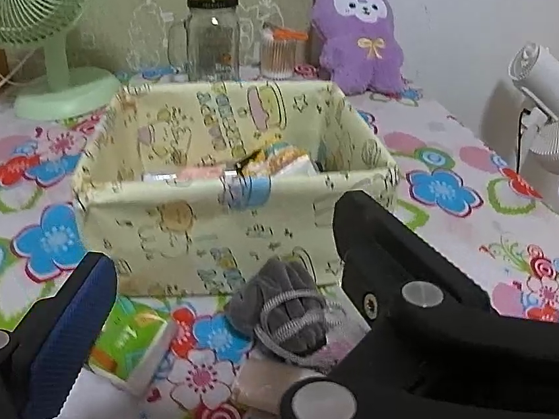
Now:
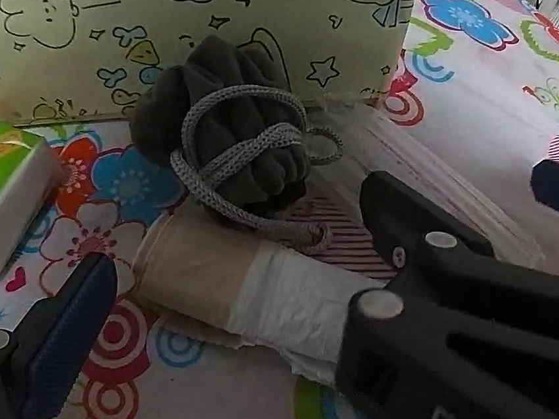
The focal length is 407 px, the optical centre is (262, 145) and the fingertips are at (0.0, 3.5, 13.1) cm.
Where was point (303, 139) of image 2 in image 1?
[326, 315]
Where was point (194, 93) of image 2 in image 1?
[266, 294]
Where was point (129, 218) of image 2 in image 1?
[222, 359]
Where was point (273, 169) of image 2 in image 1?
[310, 334]
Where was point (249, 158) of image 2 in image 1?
[297, 328]
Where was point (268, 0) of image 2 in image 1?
[303, 233]
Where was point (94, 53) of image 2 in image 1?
[197, 262]
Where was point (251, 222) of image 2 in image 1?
[297, 361]
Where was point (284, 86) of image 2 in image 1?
[314, 284]
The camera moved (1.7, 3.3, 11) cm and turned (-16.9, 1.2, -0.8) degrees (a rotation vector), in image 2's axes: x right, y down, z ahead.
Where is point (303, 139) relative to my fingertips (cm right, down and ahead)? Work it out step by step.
In image 1: (326, 315)
Lens distortion: too large to triangulate
Depth ≈ 13.1 cm
Right of the camera = (x - centre x) · depth / focal length = (303 - 262) · 13.1 / 407 = 1.3 cm
Down from the camera = (y - centre y) · depth / focal length = (139 - 145) · 13.1 / 407 = -0.2 cm
Offset = (right, down, depth) - fingertips = (1.3, -0.2, 13.1) - (0.0, 3.5, 13.1) = (1.3, -3.7, 0.0) cm
Between the fingers? no
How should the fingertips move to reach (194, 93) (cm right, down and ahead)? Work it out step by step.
In image 1: (266, 294)
Lens distortion: too large to triangulate
Depth ≈ 12.1 cm
Right of the camera = (x - centre x) · depth / focal length = (194 - 262) · 12.1 / 407 = -2.0 cm
Down from the camera = (y - centre y) · depth / focal length = (93 - 145) · 12.1 / 407 = -1.5 cm
Offset = (right, down, depth) - fingertips = (-2.0, -1.5, 12.1) - (0.0, 3.5, 13.1) = (-2.0, -5.0, -1.0) cm
Between the fingers? no
